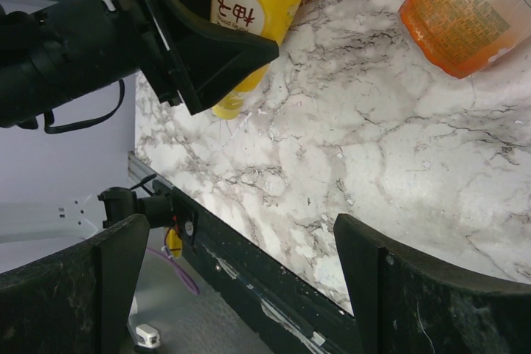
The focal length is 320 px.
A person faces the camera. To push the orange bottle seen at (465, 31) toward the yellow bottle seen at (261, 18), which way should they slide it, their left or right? right
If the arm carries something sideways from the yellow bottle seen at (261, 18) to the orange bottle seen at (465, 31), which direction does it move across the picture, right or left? right
